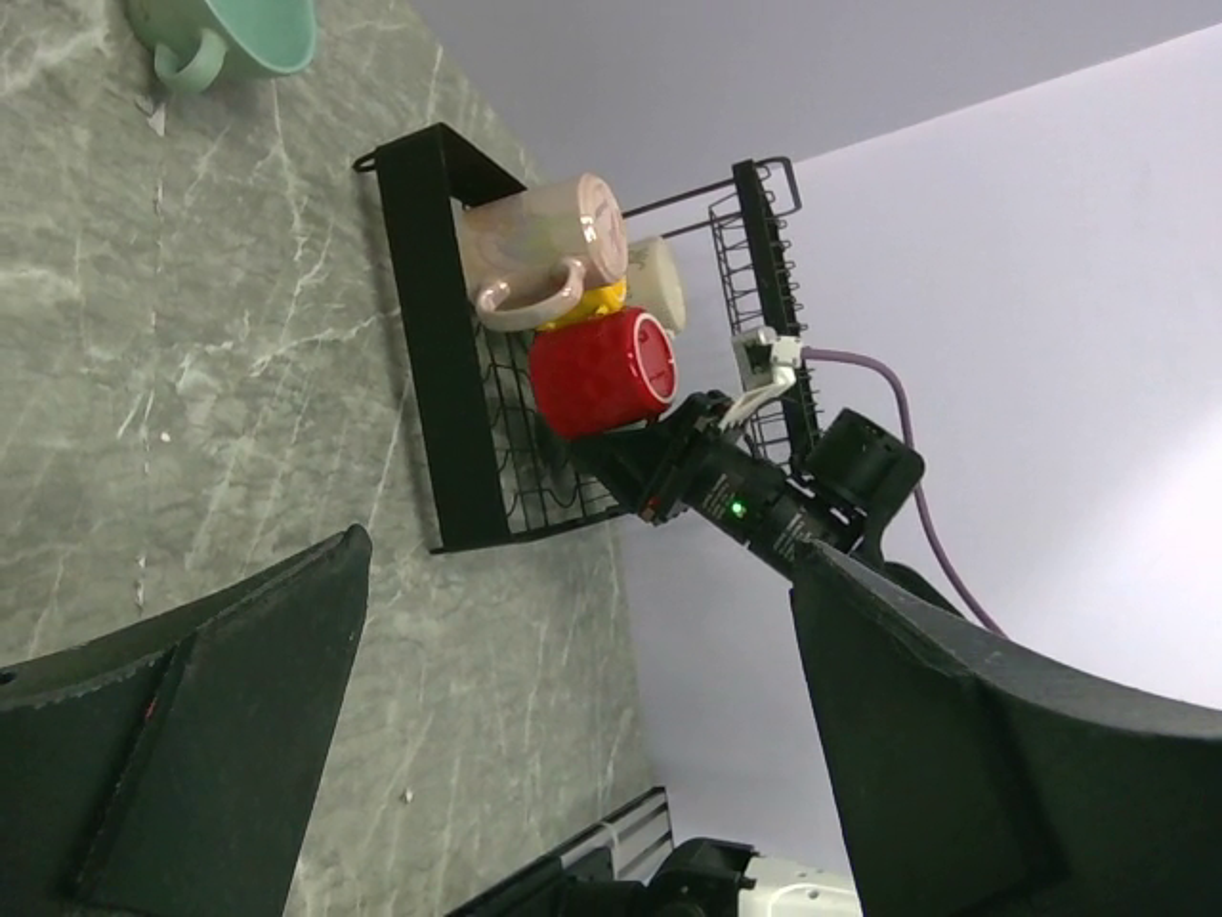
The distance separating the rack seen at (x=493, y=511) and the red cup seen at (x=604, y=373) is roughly 13 cm.
